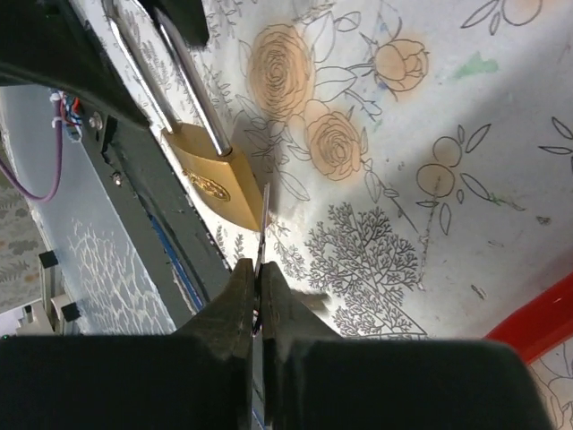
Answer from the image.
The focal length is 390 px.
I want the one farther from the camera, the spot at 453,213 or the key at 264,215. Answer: The key at 264,215
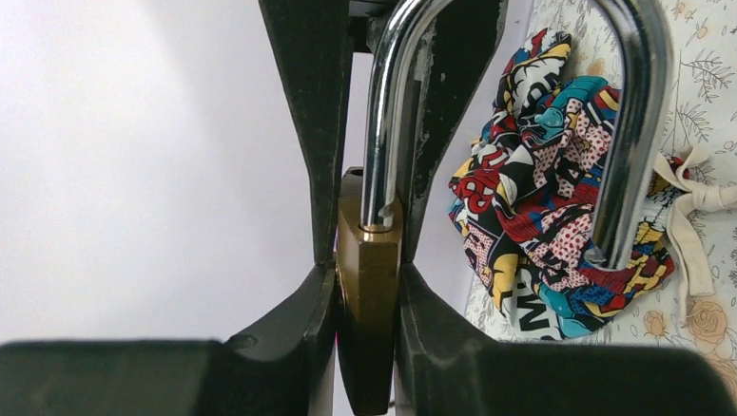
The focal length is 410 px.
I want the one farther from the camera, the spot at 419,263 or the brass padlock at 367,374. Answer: The spot at 419,263
